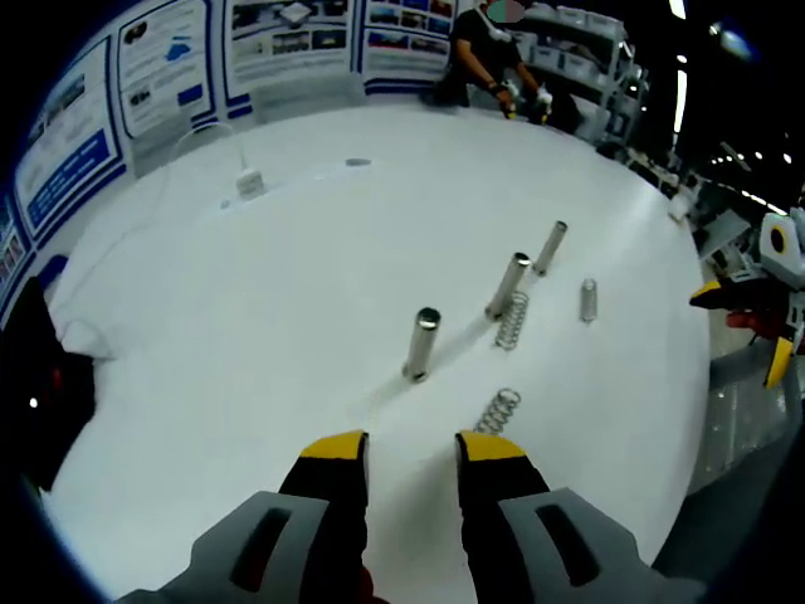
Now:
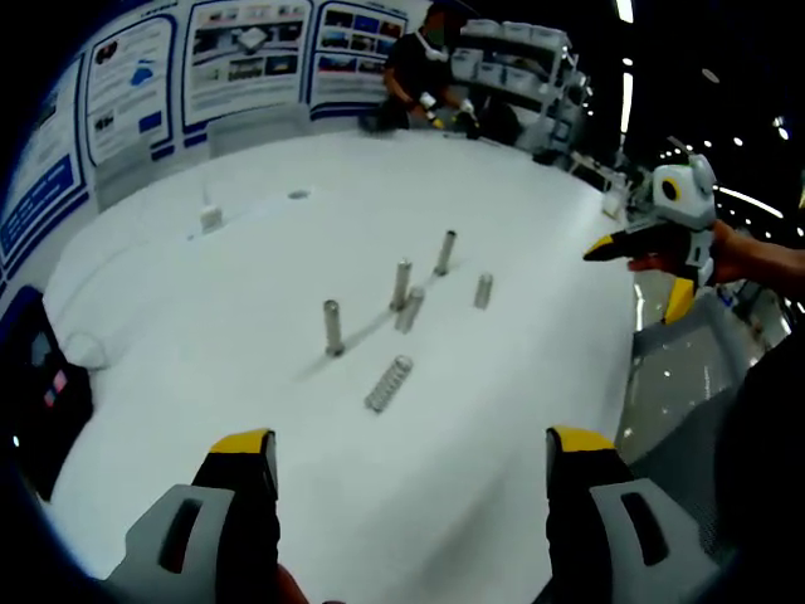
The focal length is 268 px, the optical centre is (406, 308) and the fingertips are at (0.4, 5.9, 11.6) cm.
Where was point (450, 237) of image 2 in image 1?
[560, 229]
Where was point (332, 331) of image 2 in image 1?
[419, 349]
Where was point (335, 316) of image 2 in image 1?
[427, 334]
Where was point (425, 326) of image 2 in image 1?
[532, 341]
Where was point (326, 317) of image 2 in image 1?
[415, 331]
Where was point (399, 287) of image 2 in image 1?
[504, 290]
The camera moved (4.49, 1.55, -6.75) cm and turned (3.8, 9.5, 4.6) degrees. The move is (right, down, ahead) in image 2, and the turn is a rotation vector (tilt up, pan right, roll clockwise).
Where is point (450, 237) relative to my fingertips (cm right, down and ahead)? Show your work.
Match in image 1: (560, 229)
Lens distortion: too large to triangulate
Depth ≈ 28.5 cm
Right of the camera ≈ 4.9 cm
Down from the camera ≈ -7.9 cm
Offset = (right, down, depth) − fingertips = (4.9, -7.9, 28.5) − (0.4, 5.9, 11.6) = (4.5, -13.8, 16.9) cm
Between the fingers? no
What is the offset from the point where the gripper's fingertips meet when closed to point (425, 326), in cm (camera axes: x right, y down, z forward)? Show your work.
Match in image 1: (532, 341)
Lens distortion: too large to triangulate
Depth ≈ 26.3 cm
Right of the camera = (x − centre x) × depth ÷ focal length = (425 − 406) × 26.3 ÷ 268 = 1.9 cm
Down from the camera = (y − centre y) × depth ÷ focal length = (326 − 308) × 26.3 ÷ 268 = 1.8 cm
Offset = (right, down, depth) − fingertips = (1.9, 1.8, 26.3) − (0.4, 5.9, 11.6) = (1.5, -4.1, 14.7) cm
Between the fingers? no
